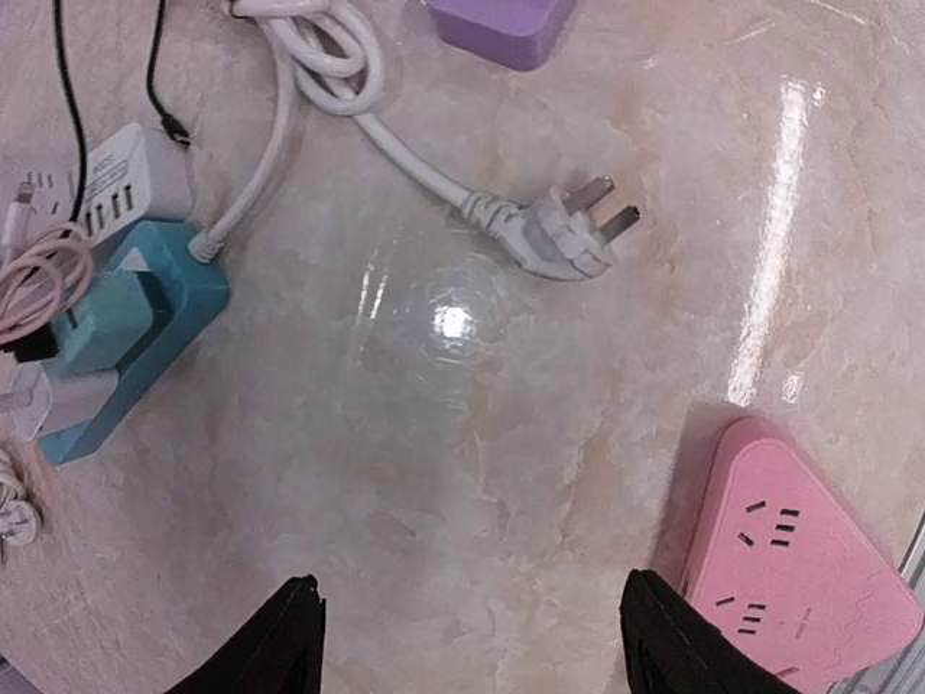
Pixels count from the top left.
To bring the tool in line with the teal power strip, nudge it left.
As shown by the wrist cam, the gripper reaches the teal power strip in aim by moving up.
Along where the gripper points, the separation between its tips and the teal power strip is 12.3cm.
